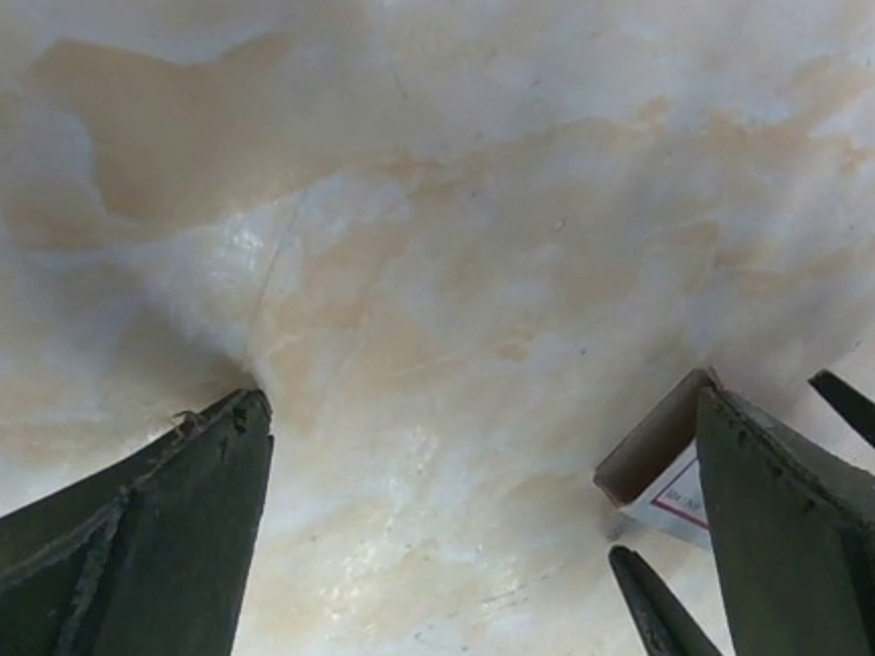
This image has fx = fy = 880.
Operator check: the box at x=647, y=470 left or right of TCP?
right
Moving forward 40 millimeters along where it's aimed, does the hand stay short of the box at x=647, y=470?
no
